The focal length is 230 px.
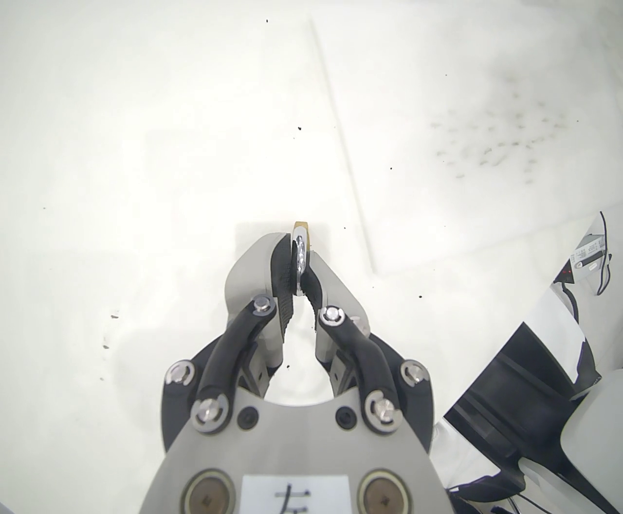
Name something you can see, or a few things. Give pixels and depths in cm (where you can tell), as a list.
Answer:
- shackle (299, 254): 12.1 cm
- white label (295, 494)

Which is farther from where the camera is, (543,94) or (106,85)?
(543,94)

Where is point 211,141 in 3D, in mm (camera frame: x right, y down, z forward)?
(-63, -81, 160)

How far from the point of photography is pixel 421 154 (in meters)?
0.18

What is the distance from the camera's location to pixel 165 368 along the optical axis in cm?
16.9

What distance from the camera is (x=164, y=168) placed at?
157mm

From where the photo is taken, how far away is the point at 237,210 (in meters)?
0.17

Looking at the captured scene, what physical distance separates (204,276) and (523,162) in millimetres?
277

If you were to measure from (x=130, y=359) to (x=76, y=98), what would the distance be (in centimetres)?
18.9

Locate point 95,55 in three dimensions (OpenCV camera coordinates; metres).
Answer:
(-0.146, -0.142, 0.145)

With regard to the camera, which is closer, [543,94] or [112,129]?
[112,129]

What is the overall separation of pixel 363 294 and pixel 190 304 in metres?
0.13

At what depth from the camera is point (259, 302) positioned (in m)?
0.09

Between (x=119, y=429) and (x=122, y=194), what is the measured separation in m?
0.18

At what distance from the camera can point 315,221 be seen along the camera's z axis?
0.17 metres

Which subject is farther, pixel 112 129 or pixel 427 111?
pixel 427 111

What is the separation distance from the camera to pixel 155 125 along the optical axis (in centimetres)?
15.4

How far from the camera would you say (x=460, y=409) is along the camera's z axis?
23.70 inches
